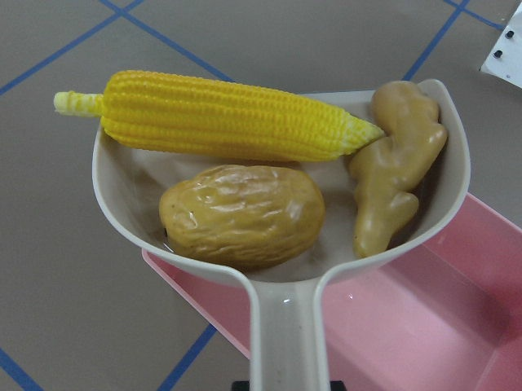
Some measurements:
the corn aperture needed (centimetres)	4.2
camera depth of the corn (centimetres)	20.5
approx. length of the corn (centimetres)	18.4
